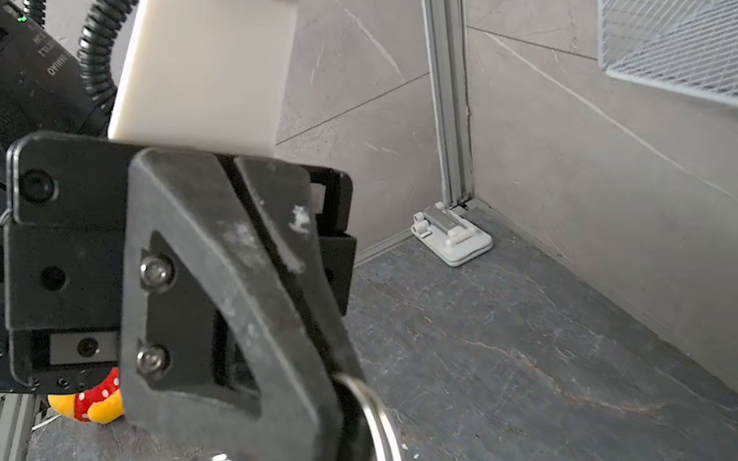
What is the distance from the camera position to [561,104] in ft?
1.84

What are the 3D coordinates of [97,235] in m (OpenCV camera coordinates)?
(-0.069, 0.001, 0.110)

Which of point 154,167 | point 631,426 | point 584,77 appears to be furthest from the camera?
point 584,77

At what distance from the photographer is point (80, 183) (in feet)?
0.34

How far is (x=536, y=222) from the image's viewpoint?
2.216 ft

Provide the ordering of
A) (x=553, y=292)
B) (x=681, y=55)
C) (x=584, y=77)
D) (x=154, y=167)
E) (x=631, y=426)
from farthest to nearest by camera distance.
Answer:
(x=553, y=292) → (x=584, y=77) → (x=631, y=426) → (x=681, y=55) → (x=154, y=167)

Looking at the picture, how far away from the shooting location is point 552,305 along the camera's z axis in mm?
573

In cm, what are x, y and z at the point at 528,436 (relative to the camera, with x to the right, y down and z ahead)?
(14.1, 17.9, 45.8)

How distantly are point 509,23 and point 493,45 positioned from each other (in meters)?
0.04

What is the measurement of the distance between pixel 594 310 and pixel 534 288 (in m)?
0.07

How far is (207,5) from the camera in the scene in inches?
4.45

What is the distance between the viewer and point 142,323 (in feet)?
0.34

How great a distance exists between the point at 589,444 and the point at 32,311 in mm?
461

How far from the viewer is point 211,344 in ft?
0.36

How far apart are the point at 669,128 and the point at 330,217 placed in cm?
40.6

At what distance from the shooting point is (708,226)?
1.509ft

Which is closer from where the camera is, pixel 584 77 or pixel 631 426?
pixel 631 426

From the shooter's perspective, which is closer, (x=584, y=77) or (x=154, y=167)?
(x=154, y=167)

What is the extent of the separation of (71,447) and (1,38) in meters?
0.55

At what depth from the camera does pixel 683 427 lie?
1.459 ft

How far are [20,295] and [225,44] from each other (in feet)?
0.26

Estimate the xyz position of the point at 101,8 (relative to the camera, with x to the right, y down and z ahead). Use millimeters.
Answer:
(-82, -64, 137)

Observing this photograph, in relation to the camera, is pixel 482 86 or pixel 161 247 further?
pixel 482 86
